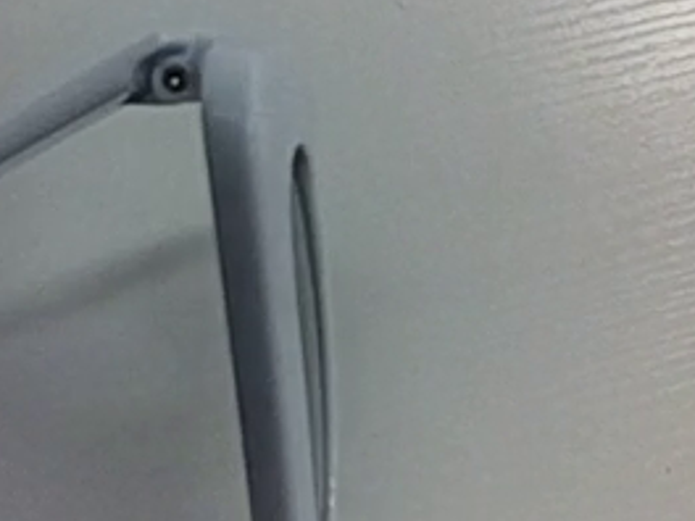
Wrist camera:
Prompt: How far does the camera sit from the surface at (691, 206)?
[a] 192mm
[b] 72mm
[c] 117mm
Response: a

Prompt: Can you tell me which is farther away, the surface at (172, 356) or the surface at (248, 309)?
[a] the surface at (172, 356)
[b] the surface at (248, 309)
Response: a

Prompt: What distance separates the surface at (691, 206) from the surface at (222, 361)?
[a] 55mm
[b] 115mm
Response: b

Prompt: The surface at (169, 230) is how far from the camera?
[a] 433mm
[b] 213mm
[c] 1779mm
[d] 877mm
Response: b

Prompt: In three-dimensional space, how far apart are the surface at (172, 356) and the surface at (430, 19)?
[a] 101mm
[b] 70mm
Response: a

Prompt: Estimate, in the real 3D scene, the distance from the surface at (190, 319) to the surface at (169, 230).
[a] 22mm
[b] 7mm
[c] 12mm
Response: a

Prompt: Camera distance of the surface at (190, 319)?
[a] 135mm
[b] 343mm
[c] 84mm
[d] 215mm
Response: d

